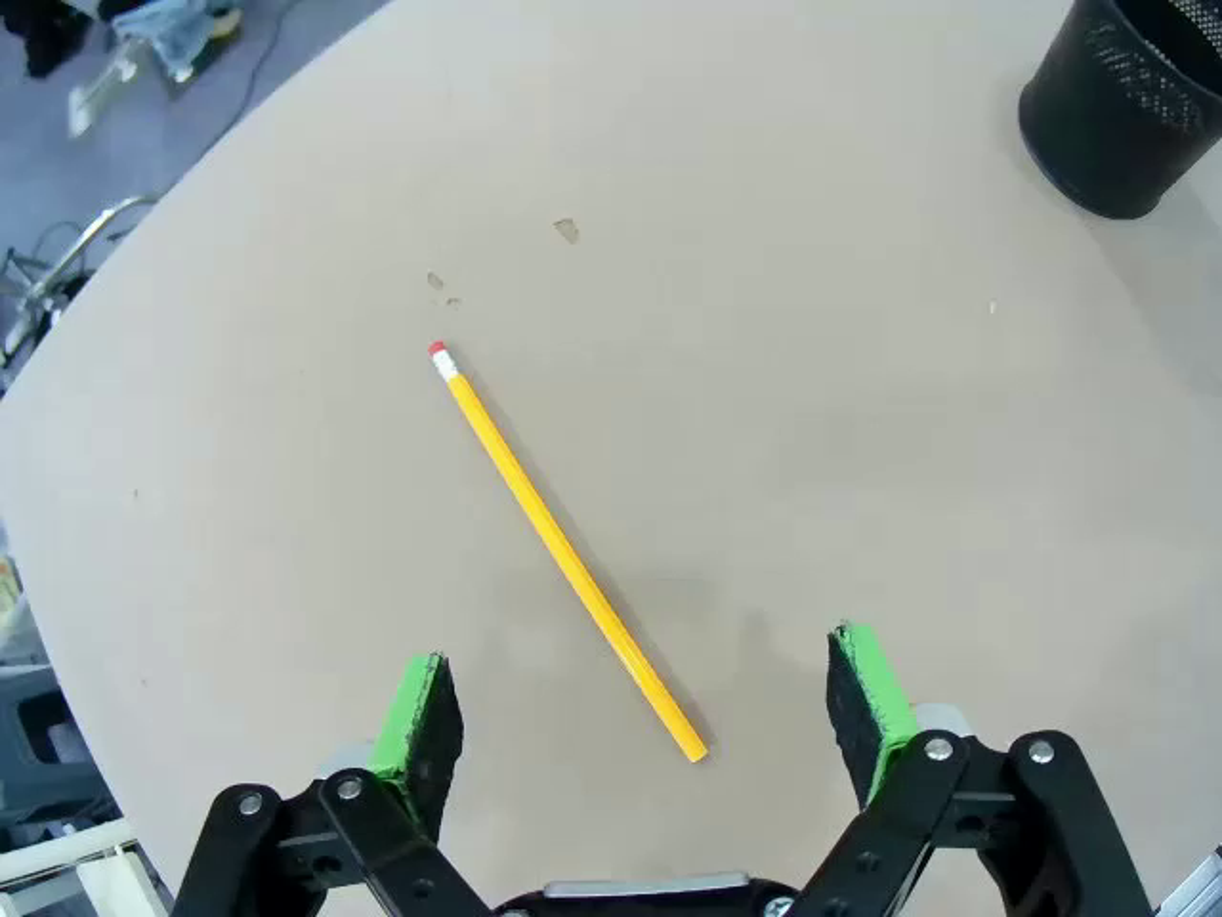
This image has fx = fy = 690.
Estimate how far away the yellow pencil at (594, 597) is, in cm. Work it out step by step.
Real size: about 18.6 cm
Opposite edges: (430, 346), (699, 759)
Apparent size = sqrt((699 - 430)^2 + (759 - 346)^2) = 493 px
Depth = focal length * real size / apparent size = 690 * 18.6 / 493 = 26.0 cm
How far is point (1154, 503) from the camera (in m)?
0.216
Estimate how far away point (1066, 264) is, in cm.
23.1
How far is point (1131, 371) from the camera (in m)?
0.222
